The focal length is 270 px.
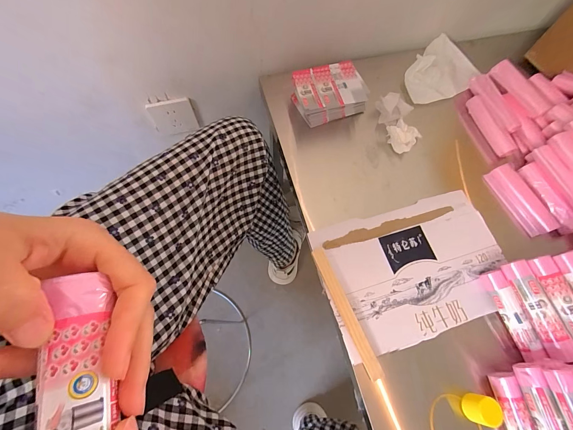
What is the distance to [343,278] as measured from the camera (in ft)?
1.253

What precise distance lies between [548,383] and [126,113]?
757 millimetres

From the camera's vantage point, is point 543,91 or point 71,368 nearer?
point 71,368

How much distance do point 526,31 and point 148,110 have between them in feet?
2.835

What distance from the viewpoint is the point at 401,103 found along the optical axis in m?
0.503

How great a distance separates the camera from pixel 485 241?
41.7cm

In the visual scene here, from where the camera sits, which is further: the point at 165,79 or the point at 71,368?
the point at 165,79

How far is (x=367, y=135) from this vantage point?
49.6 centimetres

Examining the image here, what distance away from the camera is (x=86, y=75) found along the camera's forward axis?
0.467 meters

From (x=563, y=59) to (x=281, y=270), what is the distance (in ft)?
2.496

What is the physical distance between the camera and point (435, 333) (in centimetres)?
36.2

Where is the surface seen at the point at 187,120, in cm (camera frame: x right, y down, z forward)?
(-21.6, -20.8, 59.5)

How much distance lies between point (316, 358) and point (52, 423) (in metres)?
0.747

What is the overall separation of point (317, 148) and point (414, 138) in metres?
0.171

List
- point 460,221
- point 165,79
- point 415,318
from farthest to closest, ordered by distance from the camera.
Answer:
point 165,79 > point 460,221 > point 415,318

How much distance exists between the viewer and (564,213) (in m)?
0.419

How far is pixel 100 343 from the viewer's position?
13.1 centimetres

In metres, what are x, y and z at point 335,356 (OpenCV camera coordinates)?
(0.138, 0.395, 0.759)

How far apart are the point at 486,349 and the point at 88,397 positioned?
451mm

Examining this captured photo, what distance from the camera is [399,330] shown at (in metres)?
0.361

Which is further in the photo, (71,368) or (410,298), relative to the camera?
(410,298)

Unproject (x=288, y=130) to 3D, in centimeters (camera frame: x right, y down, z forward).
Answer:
(0.4, -16.3, 52.3)

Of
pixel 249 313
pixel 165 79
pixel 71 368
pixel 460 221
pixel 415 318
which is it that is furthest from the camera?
pixel 249 313
